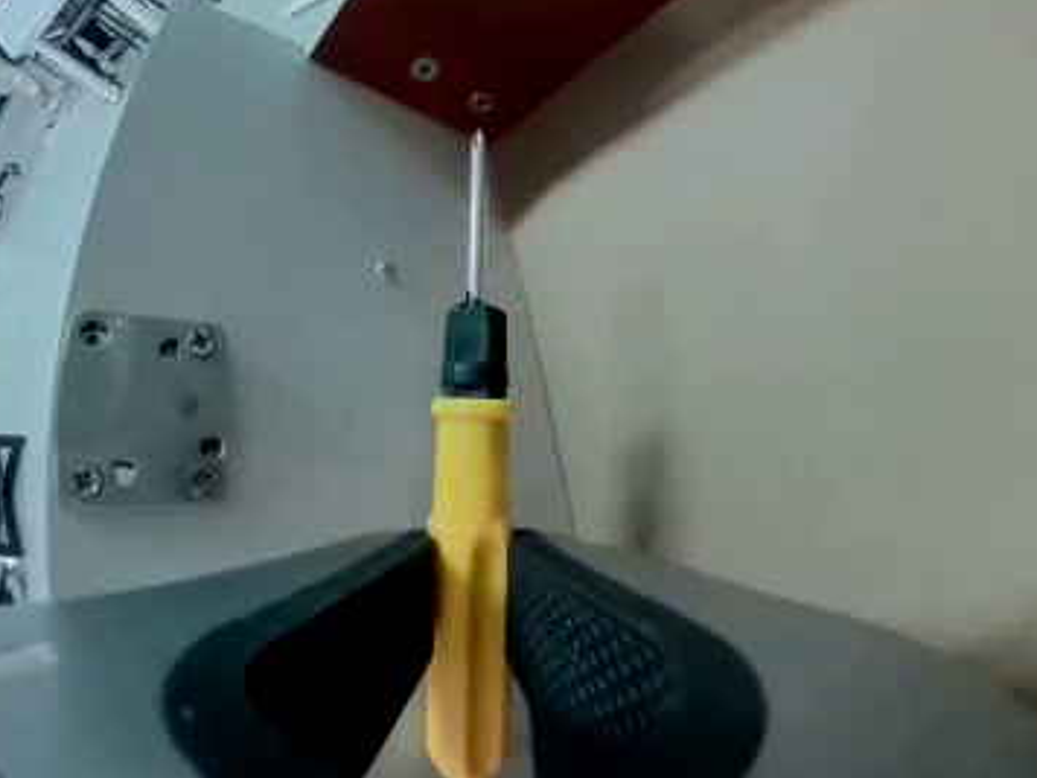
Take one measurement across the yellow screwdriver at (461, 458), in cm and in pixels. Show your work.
True size ≈ 1.8 cm
Edges: (435, 458), (508, 458)
Apparent size = 508 - 435 = 73 px
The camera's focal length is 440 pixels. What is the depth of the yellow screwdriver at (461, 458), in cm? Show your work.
Depth = focal length * true size / apparent size = 440 * 1.8 / 73 = 10.8 cm
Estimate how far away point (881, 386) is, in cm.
9.9
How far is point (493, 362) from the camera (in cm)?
11.0
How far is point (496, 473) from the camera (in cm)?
10.5
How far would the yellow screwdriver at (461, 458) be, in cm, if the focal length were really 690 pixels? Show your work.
Depth = focal length * true size / apparent size = 690 * 1.8 / 73 = 17.0 cm
